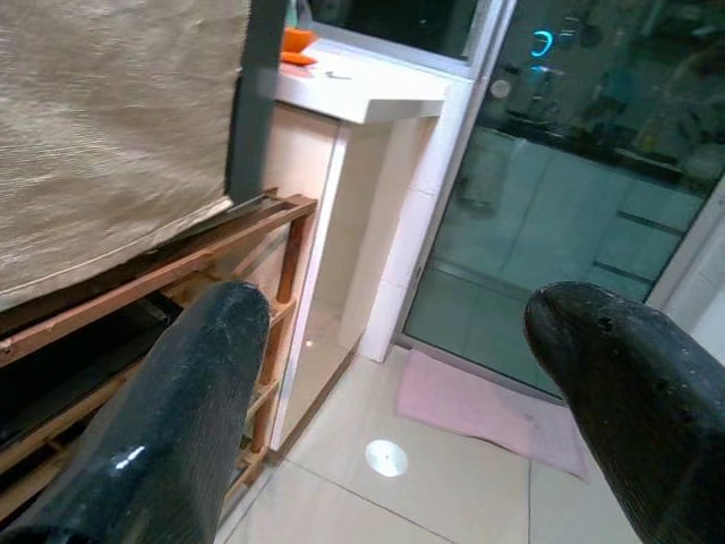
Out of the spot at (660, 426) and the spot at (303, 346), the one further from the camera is the spot at (303, 346).
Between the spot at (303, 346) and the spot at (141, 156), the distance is 54 cm.
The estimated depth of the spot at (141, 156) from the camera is 36 cm.
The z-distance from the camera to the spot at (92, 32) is 29 cm.
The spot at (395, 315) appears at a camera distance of 128 cm.
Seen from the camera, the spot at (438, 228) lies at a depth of 132 cm.
